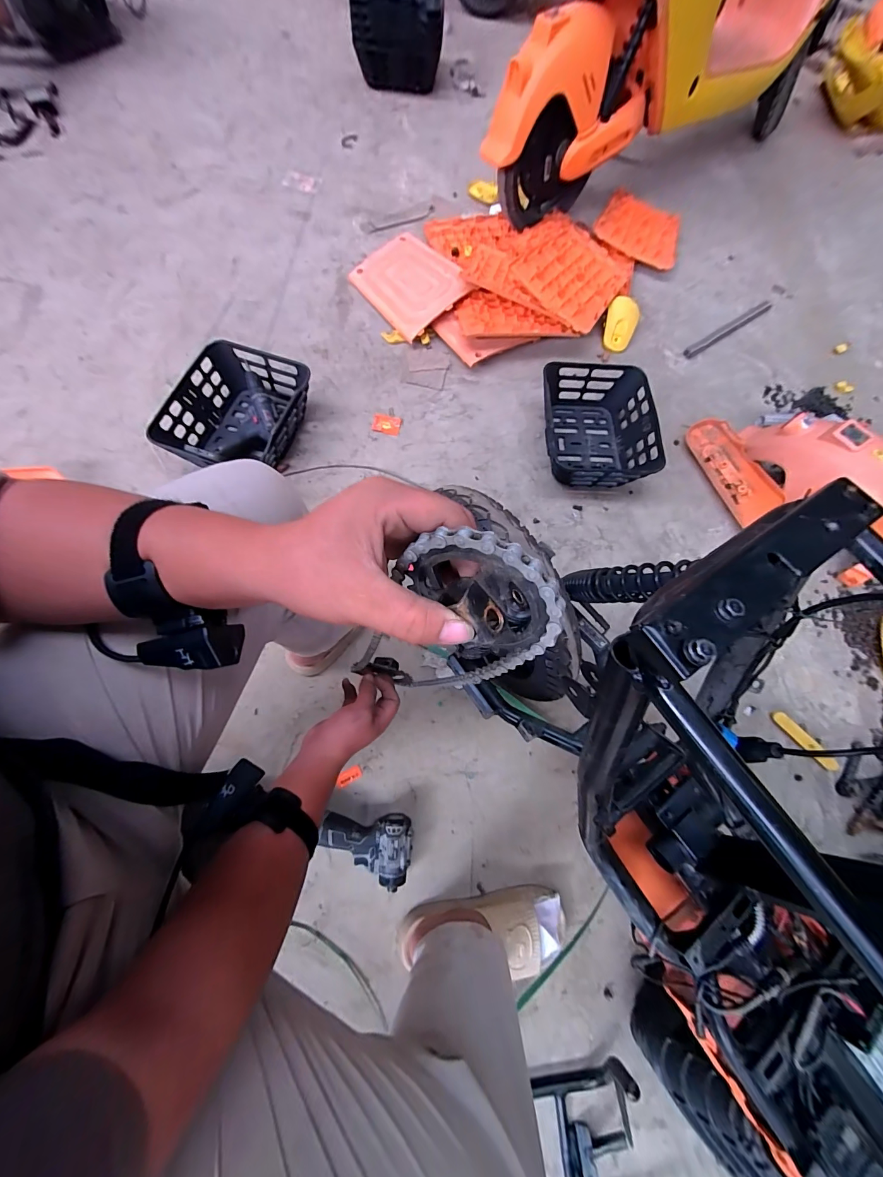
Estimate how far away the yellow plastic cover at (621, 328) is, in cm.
112.2
